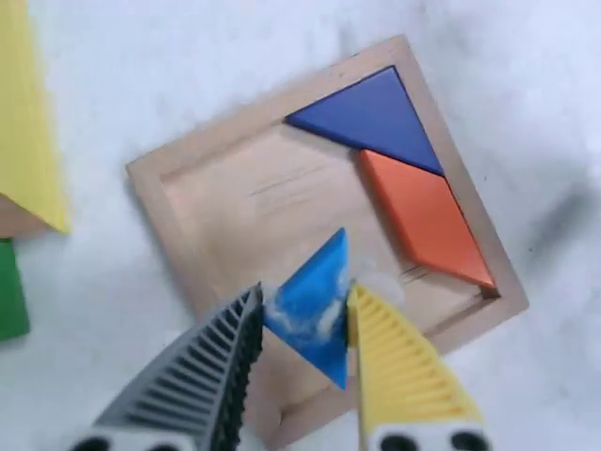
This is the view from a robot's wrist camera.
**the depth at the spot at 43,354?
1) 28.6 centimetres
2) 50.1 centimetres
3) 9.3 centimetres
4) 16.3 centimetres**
4

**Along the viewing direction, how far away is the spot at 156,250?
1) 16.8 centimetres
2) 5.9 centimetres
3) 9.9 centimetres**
1

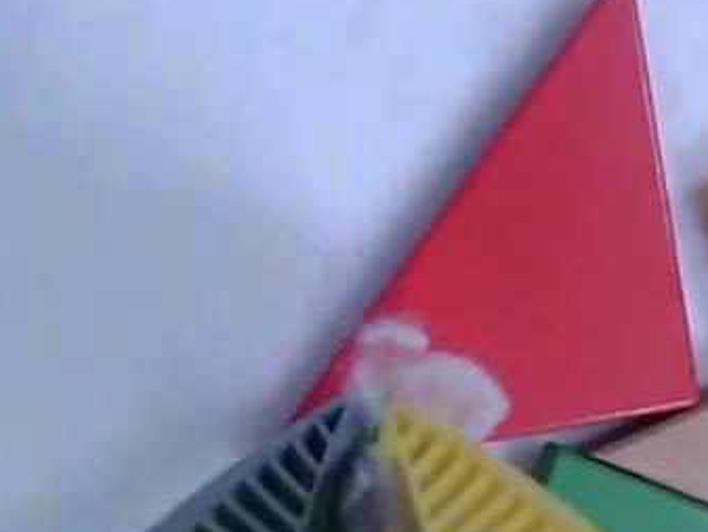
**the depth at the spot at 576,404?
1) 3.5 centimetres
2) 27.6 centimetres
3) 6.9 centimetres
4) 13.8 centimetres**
4

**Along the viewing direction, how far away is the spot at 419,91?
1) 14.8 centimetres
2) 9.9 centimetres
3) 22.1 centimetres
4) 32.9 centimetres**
1

